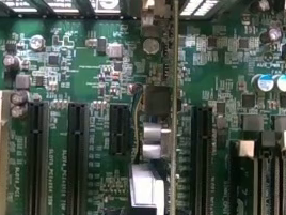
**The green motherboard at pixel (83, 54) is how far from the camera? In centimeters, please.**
Roughly 21.5 centimeters from the viewpoint.

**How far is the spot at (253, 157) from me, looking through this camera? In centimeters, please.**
It's roughly 20.0 centimeters from the lens.

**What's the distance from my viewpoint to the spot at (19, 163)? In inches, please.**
That's 8.5 inches.

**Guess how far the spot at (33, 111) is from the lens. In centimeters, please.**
The depth is 21.1 centimeters.

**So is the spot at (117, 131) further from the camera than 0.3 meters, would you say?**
no

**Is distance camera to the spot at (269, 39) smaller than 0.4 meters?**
yes

